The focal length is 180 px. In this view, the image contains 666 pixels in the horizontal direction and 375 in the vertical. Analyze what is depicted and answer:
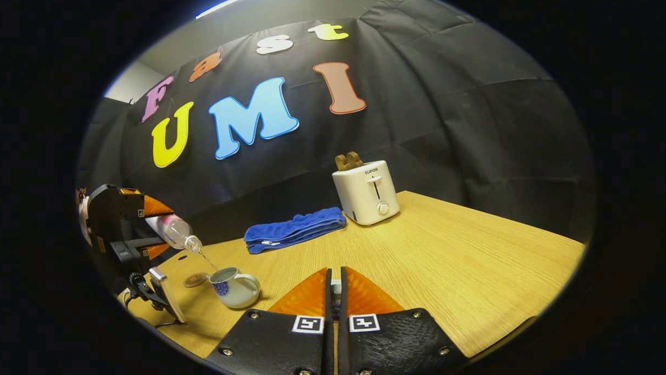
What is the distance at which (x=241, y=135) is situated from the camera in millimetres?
622

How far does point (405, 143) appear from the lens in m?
0.694

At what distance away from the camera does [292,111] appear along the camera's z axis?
25.23 inches

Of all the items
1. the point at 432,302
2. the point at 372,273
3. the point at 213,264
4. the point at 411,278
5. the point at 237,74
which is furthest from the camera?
the point at 237,74

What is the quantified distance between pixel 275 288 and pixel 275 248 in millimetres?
230

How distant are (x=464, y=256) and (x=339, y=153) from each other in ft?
1.968

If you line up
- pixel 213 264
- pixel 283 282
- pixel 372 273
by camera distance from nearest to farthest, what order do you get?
pixel 372 273 → pixel 283 282 → pixel 213 264

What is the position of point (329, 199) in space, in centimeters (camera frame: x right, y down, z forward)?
(-1.3, 5.3, 69.9)

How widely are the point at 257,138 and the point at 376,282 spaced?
0.673 m

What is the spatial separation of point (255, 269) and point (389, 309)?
0.369 metres

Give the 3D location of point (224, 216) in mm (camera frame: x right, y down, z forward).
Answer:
(-468, 135, 641)

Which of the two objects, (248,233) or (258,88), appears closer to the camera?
(248,233)

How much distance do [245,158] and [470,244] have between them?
754 mm

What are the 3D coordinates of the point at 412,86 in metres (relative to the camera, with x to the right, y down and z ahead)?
(0.348, -0.509, 0.595)

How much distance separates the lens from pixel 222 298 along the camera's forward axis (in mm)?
173

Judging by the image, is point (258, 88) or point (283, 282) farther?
point (258, 88)

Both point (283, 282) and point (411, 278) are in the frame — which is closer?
point (411, 278)

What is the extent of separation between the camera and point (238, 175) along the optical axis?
635 millimetres

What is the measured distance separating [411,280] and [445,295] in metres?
0.059

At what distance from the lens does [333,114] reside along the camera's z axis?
0.674m

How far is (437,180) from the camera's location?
25.62 inches

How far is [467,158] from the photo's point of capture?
20.60 inches

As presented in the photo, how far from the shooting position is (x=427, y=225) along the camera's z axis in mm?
334
